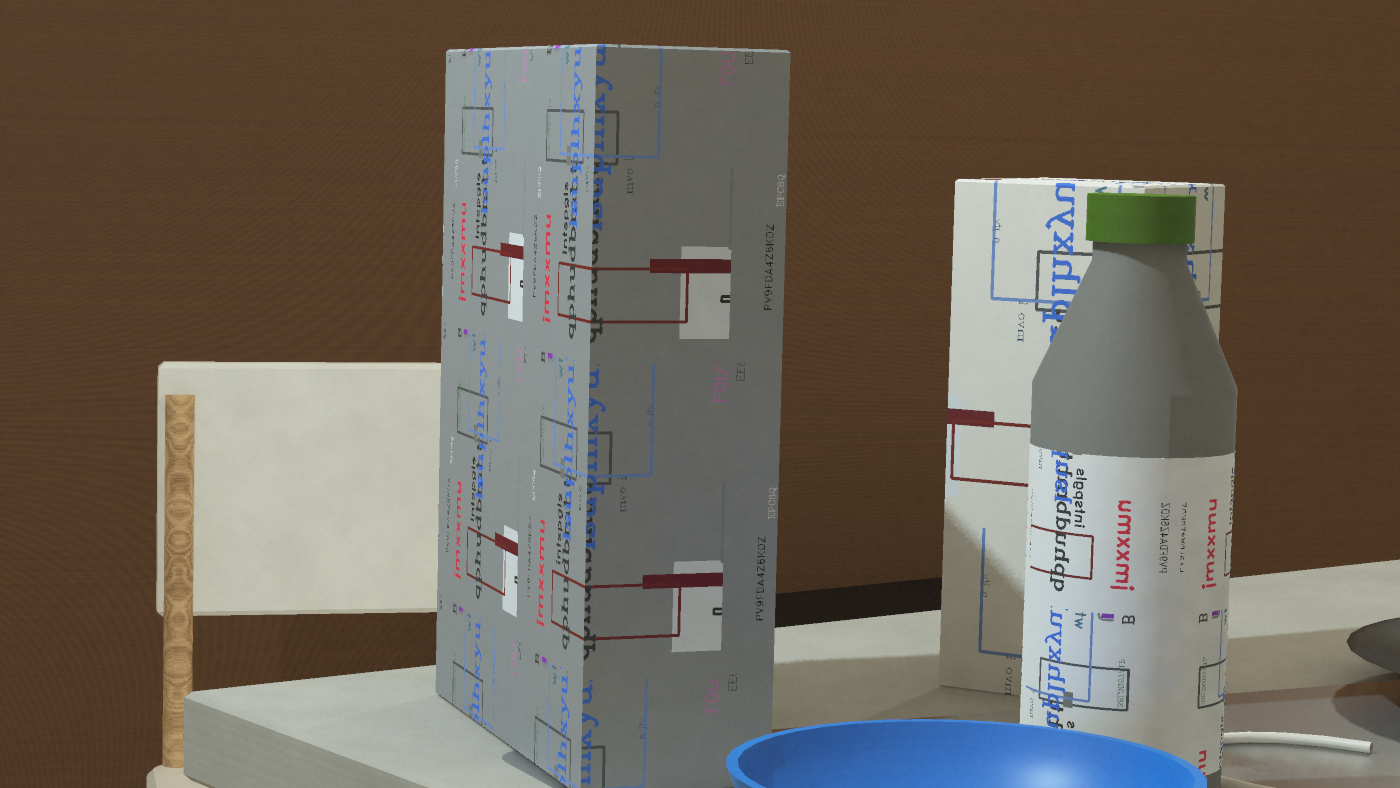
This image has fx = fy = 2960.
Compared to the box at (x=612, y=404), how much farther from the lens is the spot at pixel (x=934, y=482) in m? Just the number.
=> 2.923
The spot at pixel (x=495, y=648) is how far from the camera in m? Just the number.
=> 0.913
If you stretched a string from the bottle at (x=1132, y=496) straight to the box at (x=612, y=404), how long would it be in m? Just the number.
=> 0.146
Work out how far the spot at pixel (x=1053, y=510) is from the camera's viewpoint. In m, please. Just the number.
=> 0.813
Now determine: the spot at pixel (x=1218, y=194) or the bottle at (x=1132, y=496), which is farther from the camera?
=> spot at pixel (x=1218, y=194)
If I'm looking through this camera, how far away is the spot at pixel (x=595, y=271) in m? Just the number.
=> 0.821
